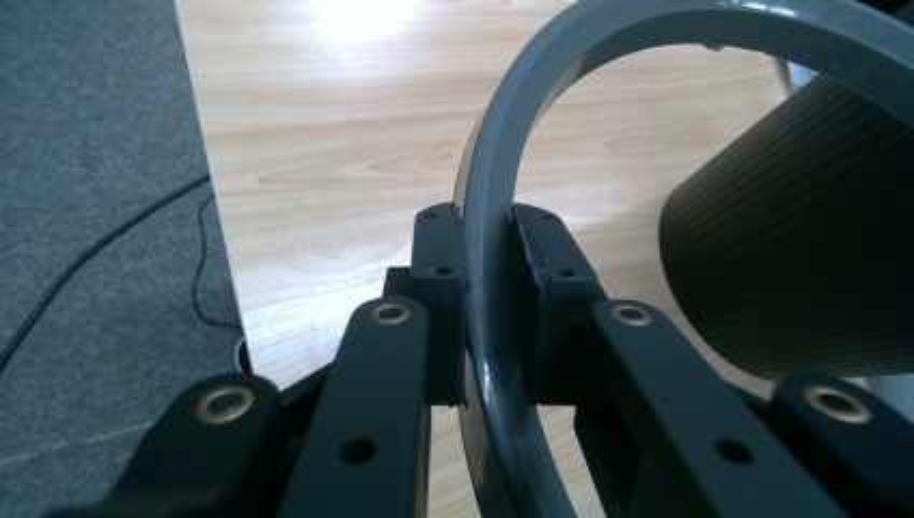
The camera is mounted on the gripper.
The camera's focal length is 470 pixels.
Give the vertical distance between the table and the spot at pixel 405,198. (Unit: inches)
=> It's 0.0 inches up.
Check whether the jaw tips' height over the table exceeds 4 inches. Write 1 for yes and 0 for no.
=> 1.
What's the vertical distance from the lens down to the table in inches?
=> The camera is at 11.4 inches.
